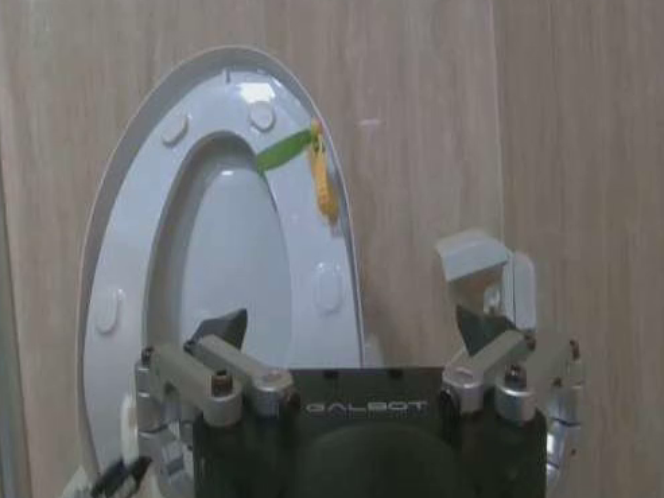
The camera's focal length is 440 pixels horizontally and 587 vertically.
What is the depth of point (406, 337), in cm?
89.2
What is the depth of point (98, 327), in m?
0.58
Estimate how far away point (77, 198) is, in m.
0.93
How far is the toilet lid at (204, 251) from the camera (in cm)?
61.9
